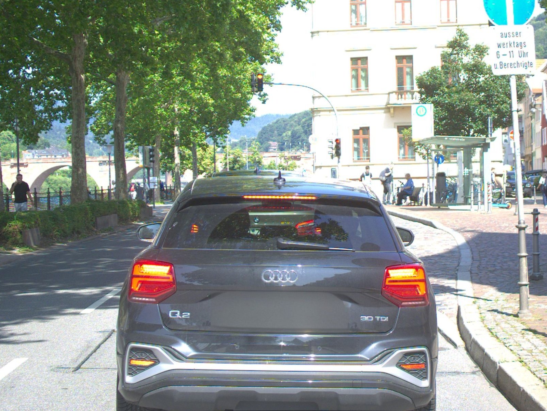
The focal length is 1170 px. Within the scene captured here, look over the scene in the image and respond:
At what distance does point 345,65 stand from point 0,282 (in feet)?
174

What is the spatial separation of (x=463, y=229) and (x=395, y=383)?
21.4 metres

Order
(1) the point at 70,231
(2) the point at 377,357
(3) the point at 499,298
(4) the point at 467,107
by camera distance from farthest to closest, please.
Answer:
(4) the point at 467,107 → (1) the point at 70,231 → (3) the point at 499,298 → (2) the point at 377,357

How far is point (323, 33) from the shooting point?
70.4 meters

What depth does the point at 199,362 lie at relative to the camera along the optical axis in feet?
19.6

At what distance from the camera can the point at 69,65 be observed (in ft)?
139

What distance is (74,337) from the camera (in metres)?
10.8

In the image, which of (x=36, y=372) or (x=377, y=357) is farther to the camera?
(x=36, y=372)

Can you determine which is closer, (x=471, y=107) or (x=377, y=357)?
(x=377, y=357)

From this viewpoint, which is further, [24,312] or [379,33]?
[379,33]

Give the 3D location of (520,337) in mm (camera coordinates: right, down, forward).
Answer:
(2015, 1069, 9512)

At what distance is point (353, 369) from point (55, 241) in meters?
24.5

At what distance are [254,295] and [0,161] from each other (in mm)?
23564

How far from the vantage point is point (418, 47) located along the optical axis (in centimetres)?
6939

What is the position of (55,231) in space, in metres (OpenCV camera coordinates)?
(-5.66, 0.65, 30.52)

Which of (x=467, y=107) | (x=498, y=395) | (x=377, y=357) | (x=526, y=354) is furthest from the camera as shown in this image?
(x=467, y=107)

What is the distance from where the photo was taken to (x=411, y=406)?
598 centimetres

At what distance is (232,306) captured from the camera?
594 cm

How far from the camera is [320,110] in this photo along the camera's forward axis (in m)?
69.8

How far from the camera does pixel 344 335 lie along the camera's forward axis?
5.97 m

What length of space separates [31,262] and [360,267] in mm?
18150

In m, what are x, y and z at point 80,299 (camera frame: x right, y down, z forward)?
(-2.40, 1.16, 14.65)

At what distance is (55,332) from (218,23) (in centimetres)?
2572
